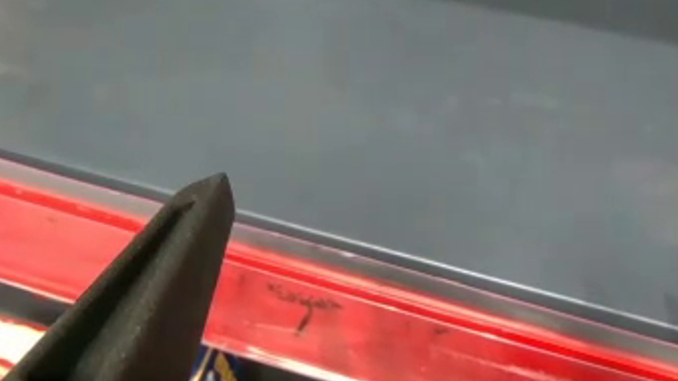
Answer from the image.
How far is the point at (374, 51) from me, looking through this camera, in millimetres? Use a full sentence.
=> In this image, the depth of the point at (374, 51) is roughly 258 mm.
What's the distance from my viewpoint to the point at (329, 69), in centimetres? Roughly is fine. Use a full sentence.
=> In this image, the depth of the point at (329, 69) is roughly 25 cm.
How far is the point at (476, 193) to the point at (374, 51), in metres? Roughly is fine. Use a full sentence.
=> Measured in 3D, the distance from the point at (476, 193) to the point at (374, 51) is 0.08 m.
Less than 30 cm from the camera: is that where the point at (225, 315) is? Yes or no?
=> Yes
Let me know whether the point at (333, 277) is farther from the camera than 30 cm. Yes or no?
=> No
